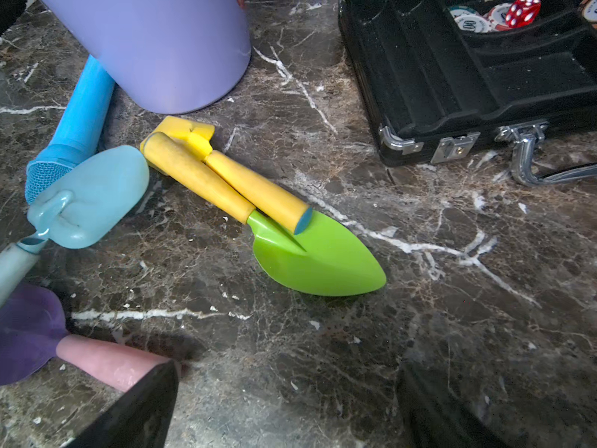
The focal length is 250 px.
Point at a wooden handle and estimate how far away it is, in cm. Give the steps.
Location: (163, 151)
Opposite edges: (144, 140), (251, 212)
Apparent size = √((251 - 144)² + (212 - 140)²) = 129 px
Real size ≈ 11.6 cm
Depth = focal length · real size / apparent size = 250 · 11.6 / 129 = 22.5 cm
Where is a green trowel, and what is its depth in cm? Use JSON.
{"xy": [320, 262], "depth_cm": 19.3}
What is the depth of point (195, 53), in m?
0.233
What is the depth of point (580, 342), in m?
0.160
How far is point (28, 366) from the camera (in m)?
0.190
